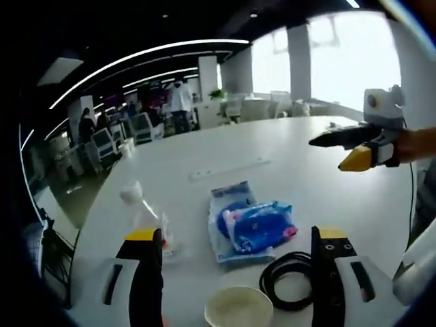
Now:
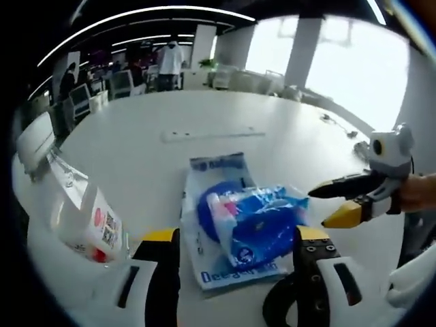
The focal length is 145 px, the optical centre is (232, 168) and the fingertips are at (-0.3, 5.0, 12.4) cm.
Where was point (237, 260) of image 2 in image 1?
[240, 248]
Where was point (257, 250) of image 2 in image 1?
[253, 241]
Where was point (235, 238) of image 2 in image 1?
[239, 234]
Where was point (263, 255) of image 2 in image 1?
[258, 245]
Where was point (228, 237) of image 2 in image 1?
[233, 234]
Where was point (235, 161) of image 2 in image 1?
[242, 188]
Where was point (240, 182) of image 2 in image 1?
[245, 201]
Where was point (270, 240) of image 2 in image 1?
[263, 235]
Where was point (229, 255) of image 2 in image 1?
[234, 244]
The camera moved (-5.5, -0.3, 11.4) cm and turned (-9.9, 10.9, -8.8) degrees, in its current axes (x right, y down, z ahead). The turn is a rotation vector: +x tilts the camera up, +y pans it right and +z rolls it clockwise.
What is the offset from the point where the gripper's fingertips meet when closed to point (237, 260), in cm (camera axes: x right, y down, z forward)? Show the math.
Match in image 1: (240, 248)
Lens distortion: large, but it has little effect on this depth
Without the rotation = (240, 248) rotated by (9.9, -10.9, 8.8) degrees = (203, 217)
Parallax in y = 217 - 260 = -43 px
Pixels from centre = 217 - 168 = 49 px
Depth = (focal length * move down - pixels from centre * move ahead) / parallax = (145 * (-0.3) - 49 * 11.4) / (-43) = (-43.5 - 558.6) / (-43) = -602.1 / (-43) = 14.0 cm
Right of the camera ~ 0.6 cm
Down from the camera ~ 10.5 cm
From the fingertips = (right, down, depth) - fingertips = (0.6, 10.5, 14.0) - (-0.3, 5.0, 12.4) = (0.9, 5.5, 1.6) cm
Between the fingers? no
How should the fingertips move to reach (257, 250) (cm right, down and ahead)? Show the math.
Match in image 1: (253, 241)
Lens distortion: large, but it has little effect on this depth
Without the rotation = (253, 241) rotated by (9.9, -10.9, 8.8) degrees = (216, 212)
Parallax in x = 216 - 257 = -41 px
Pixels from centre = 216 - 232 = -16 px
Depth = (focal length * move right - pixels from centre * move ahead) / parallax = (145 * (-5.5) - (-16) * 11.4) / (-41) = (-797.5 - (-182.4)) / (-41) = -615.1 / (-41) = 15.0 cm
Right of the camera ~ 2.9 cm
Down from the camera ~ 9.7 cm
From the fingertips = (right, down, depth) - fingertips = (2.9, 9.7, 15.0) - (-0.3, 5.0, 12.4) = (3.2, 4.7, 2.6) cm
Between the fingers? no
